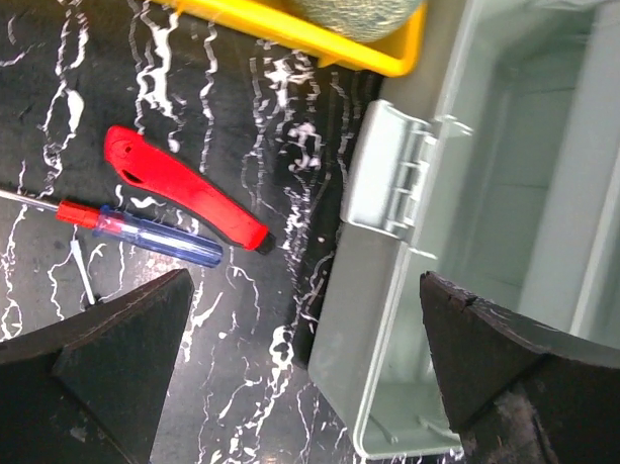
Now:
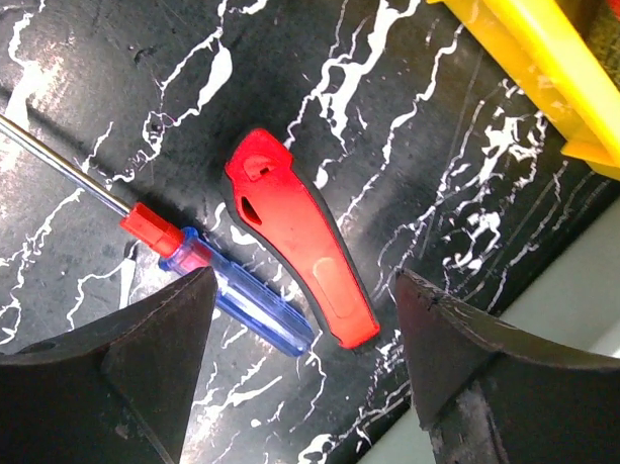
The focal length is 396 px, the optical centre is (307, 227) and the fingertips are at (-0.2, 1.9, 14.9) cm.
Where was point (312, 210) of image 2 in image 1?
[175, 165]
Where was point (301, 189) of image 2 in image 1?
[159, 153]
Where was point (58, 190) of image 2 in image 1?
[8, 216]
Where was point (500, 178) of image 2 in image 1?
[295, 100]
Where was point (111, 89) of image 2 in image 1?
[14, 142]
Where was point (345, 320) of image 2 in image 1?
[237, 229]
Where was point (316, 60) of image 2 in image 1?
[130, 76]
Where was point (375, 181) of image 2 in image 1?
[211, 133]
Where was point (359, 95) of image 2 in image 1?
[170, 86]
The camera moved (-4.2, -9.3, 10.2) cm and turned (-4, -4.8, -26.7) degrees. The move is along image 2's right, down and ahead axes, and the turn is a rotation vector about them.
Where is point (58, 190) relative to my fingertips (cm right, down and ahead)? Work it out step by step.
Match in image 1: (8, 216)
Lens distortion: small
Corrected for the turn = (8, 216) rotated by (4, 4.8, 26.7) degrees = (93, 70)
Shift in y = 70 - 190 = -120 px
Pixels from centre = 70 - 227 = -157 px
Depth = (focal length * move down - pixels from centre * move ahead) / shift = (396 * (-9.3) - (-157) * 10.2) / (-120) = (-3682.8 - (-1601.4)) / (-120) = -2081.4 / (-120) = 17.3 cm
Right of the camera: about -11.1 cm
Down from the camera: about -1.6 cm
From the fingertips = (right, down, depth) - fingertips = (-11.1, -1.6, 17.3) - (-0.2, 1.9, 14.9) = (-10.9, -3.5, 2.4) cm
Would closing now pinch that exact spot? no
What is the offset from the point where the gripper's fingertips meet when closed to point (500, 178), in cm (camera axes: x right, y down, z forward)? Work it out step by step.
Match in image 1: (295, 100)
Lens distortion: small
Corrected for the turn = (295, 100) rotated by (4, 4.8, 26.7) degrees = (394, 85)
Shift in x = 394 - 500 = -106 px
Pixels from centre = 394 - 307 = 87 px
Depth = (focal length * move right - pixels from centre * move ahead) / shift = (396 * (-4.2) - 87 * 10.2) / (-106) = (-1663.2 - 887.4) / (-106) = -2550.6 / (-106) = 24.1 cm
Right of the camera = (x - centre x) * depth / focal length = (500 - 307) * 24.1 / 396 = 11.7 cm
Down from the camera = (y - centre y) * depth / focal length = (178 - 227) * 24.1 / 396 = -3.0 cm
From the fingertips = (right, down, depth) - fingertips = (11.7, -3.0, 24.1) - (-0.2, 1.9, 14.9) = (11.9, -4.9, 9.2) cm
Would closing now pinch that exact spot? no
